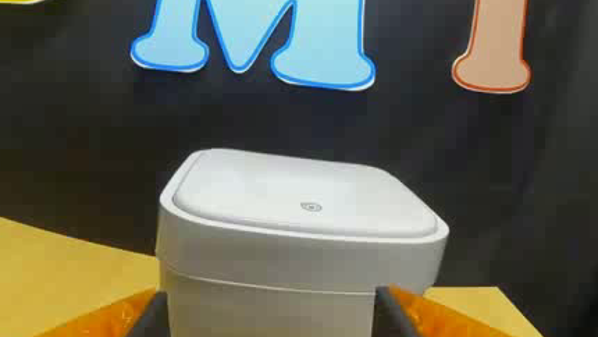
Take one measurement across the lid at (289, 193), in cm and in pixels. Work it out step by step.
Real span ~ 18.9 cm
Edge pixels: (178, 181), (430, 210)
Span in the image = sqrt((430 - 178)**2 + (210 - 181)**2) = 254 px
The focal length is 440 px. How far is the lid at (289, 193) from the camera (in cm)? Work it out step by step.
Distance = focal length * real span / span in the image = 440 * 18.9 / 254 = 32.7 cm
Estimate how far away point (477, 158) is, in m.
0.659
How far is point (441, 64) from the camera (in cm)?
63.3
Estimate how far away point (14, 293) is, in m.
0.500
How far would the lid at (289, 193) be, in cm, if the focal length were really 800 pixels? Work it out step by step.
Distance = focal length * real span / span in the image = 800 * 18.9 / 254 = 59.5 cm
